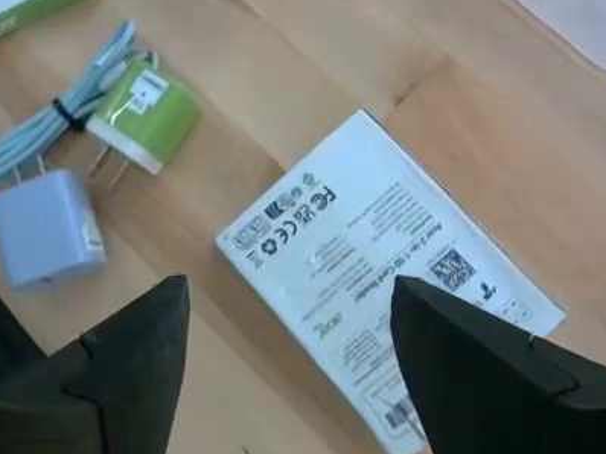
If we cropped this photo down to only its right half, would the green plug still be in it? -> No.
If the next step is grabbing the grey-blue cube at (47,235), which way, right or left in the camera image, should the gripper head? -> Left.
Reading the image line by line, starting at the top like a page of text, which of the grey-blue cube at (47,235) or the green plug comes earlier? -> The green plug.
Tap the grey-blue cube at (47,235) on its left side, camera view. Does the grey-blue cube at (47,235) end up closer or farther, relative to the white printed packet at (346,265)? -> Closer.
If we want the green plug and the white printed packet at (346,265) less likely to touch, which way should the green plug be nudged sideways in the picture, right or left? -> Left.
